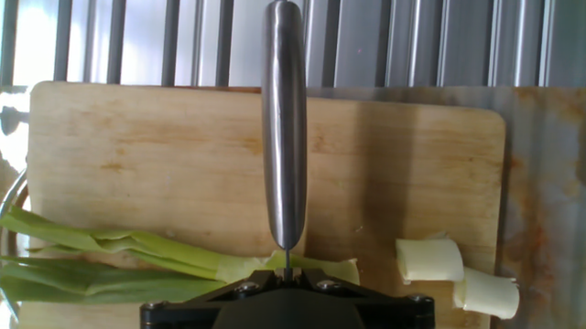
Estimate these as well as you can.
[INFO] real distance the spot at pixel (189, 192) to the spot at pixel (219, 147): 4 centimeters
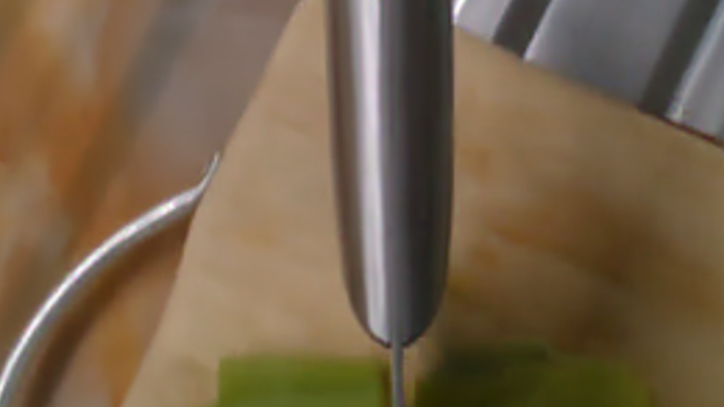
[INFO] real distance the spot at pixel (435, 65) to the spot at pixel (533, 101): 13 centimeters
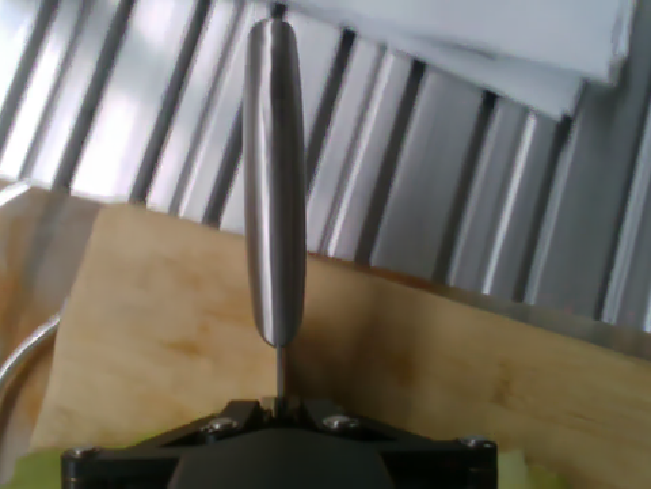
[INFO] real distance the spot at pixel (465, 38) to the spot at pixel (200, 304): 19 centimeters
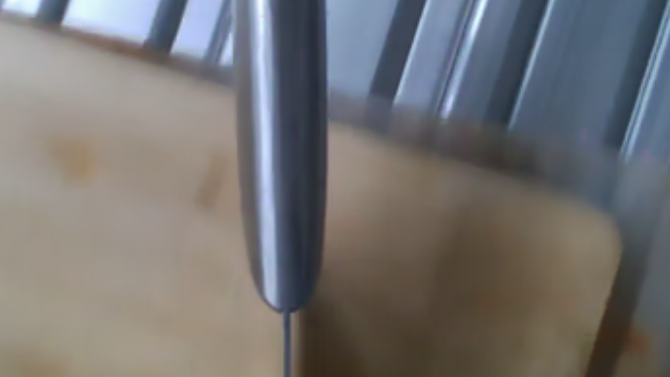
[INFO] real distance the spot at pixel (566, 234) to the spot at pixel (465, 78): 6 centimeters
